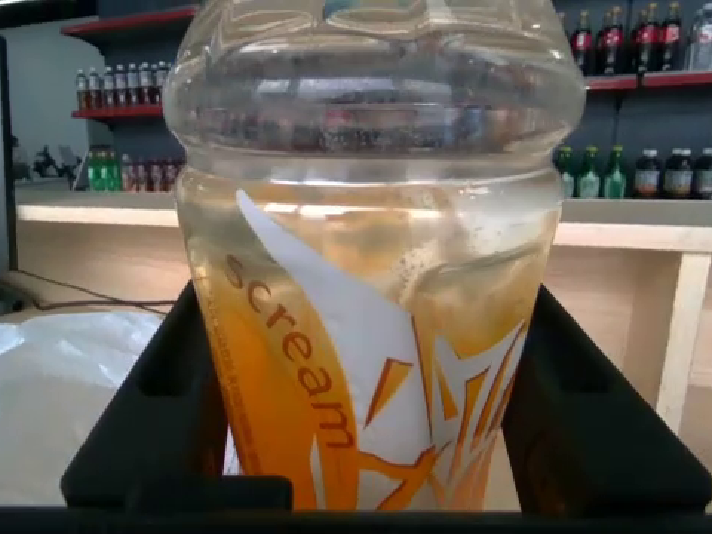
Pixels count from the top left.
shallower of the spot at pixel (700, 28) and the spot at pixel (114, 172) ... The spot at pixel (700, 28)
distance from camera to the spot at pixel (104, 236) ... 68 cm
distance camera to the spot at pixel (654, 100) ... 172 cm
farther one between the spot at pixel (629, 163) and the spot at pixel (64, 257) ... The spot at pixel (629, 163)
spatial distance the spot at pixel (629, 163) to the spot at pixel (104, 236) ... 179 cm
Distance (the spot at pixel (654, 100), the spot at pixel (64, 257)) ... 187 cm
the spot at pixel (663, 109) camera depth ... 172 cm
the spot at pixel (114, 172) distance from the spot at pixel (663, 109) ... 208 cm
